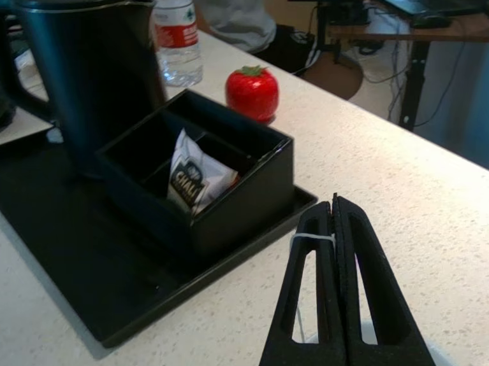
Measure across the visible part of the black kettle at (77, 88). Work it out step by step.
True span: about 19.2 cm
Edge pixels: (2, 88), (162, 88)
Span in the image = 162 - 2 = 160 px
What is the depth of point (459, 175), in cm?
49.6
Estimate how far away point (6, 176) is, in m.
0.493
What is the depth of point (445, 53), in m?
1.647
